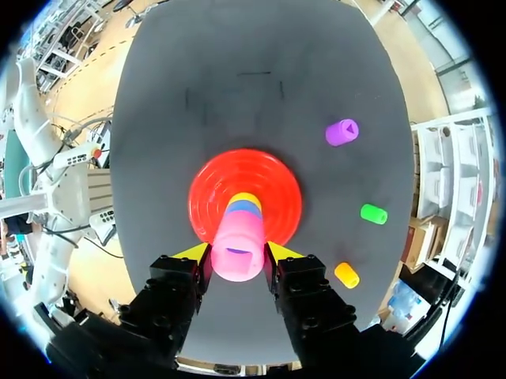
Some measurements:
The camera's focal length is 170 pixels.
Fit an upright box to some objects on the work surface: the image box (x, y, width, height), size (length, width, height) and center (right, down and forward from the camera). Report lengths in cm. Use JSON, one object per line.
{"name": "purple cylinder", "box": [326, 119, 33, 27], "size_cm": [3.7, 3.3, 4.7], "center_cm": [13.6, -8.4, 22.0]}
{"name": "green cylinder", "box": [361, 204, 27, 21], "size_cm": [3.1, 2.7, 4.7], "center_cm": [21.1, 4.4, 23.5]}

